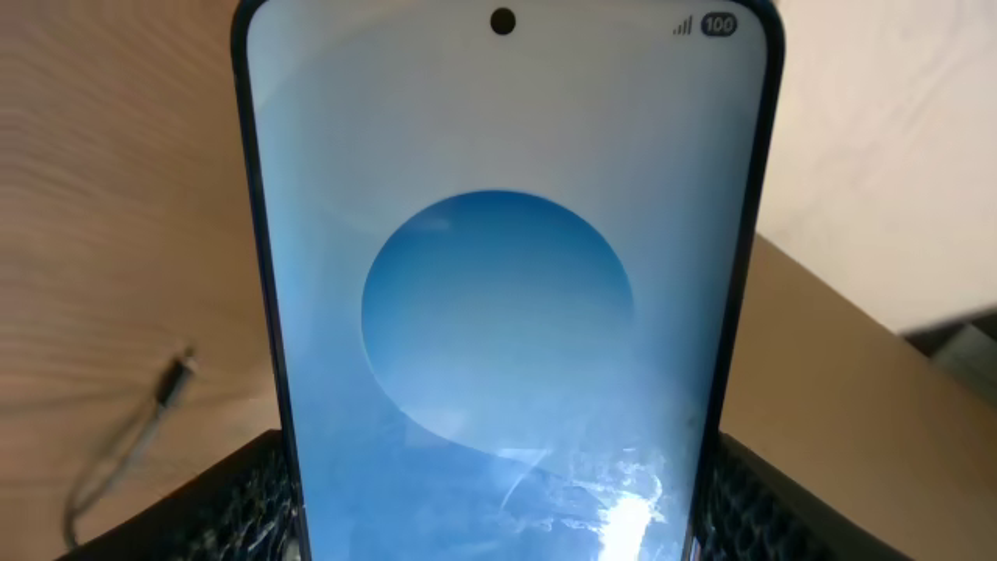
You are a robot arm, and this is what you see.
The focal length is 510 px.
Input: how far do my fingers have to go to hit the phone located at (507, 148), each way
Measure in cm. A rough figure will do.
Output: 0 to the right, 6 up, 0 forward
